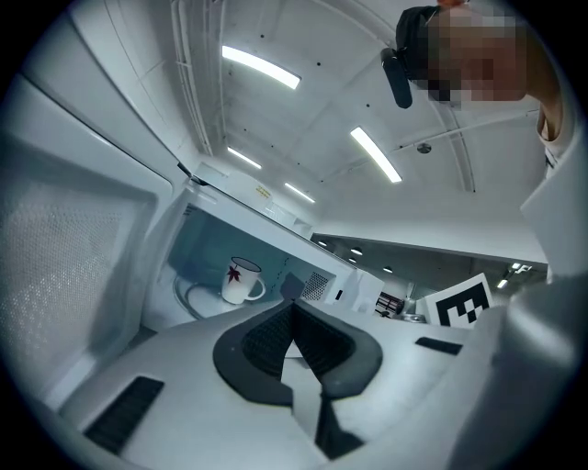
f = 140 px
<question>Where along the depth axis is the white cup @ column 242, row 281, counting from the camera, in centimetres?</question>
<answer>It's roughly 27.8 cm from the lens.</answer>
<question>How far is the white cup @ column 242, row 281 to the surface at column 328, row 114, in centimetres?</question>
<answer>It comes to 334.4 cm.</answer>
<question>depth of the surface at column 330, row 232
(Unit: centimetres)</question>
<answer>The camera is 489.9 cm from the surface at column 330, row 232.</answer>
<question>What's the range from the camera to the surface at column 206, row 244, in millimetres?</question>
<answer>Maybe 374 mm.</answer>
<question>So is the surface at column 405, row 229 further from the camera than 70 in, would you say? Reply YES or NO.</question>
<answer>YES</answer>
